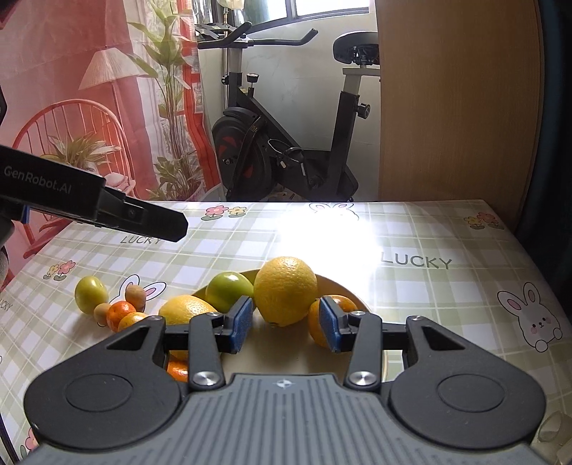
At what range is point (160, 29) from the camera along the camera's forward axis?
2.318 feet

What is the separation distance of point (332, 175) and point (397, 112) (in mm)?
569

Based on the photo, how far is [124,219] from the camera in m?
0.117

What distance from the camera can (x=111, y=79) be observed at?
1.986 feet

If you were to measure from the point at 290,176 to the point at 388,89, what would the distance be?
0.745m

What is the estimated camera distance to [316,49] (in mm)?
1029

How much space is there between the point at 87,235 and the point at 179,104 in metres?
0.747

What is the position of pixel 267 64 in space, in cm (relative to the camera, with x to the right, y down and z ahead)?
(-8.6, -91.1, 121.2)

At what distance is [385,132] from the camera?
0.476 m

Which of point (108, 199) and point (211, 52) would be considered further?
point (211, 52)

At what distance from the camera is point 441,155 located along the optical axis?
1.376 ft

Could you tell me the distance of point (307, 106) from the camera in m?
1.244

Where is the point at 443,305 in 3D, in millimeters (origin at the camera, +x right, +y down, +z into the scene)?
(165, 72, 232)

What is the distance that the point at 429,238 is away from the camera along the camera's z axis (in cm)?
32.7

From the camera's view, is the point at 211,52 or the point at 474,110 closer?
the point at 474,110

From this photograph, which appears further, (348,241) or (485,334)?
(348,241)

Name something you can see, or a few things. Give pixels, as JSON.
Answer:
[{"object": "lemon", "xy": [186, 312]}, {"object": "plate", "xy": [338, 288]}]

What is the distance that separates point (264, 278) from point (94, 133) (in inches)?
30.02
